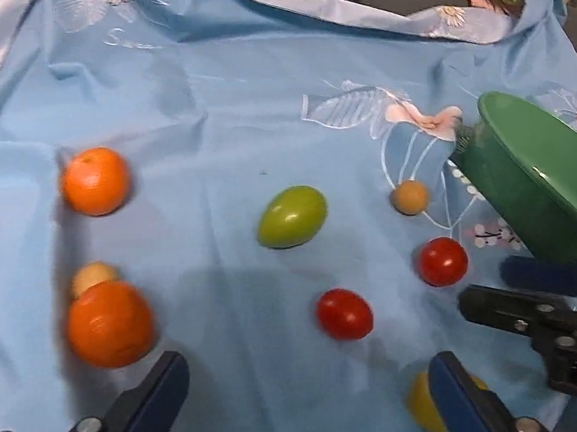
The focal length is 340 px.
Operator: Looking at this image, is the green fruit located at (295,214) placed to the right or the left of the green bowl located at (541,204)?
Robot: Left
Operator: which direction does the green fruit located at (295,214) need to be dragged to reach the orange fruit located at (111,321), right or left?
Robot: Left
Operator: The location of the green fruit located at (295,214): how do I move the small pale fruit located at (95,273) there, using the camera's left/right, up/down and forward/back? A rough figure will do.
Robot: Right 10 cm / up 3 cm / forward 4 cm
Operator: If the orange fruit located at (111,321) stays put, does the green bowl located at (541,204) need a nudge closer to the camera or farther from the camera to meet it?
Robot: Closer
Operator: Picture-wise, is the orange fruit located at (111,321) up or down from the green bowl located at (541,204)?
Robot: Down
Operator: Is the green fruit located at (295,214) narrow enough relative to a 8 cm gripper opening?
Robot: Yes
